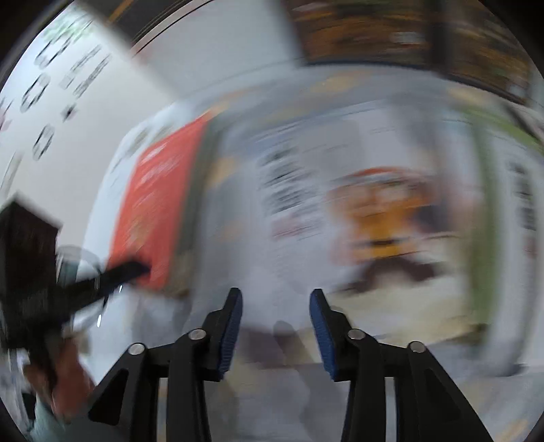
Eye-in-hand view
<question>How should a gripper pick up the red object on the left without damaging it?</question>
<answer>Grip it gently but firmly across its thin side, so that it isn't bent or creased.</answer>
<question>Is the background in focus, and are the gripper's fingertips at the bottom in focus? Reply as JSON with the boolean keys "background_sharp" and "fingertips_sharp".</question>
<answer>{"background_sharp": false, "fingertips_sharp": true}</answer>
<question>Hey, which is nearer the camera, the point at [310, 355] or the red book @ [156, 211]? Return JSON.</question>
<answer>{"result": "point at [310, 355]"}</answer>
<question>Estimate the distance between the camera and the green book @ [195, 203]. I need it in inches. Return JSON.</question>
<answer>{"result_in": 8}</answer>
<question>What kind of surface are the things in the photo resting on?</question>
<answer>A plain greyish surface</answer>
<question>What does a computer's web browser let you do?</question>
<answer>View and use websites</answer>
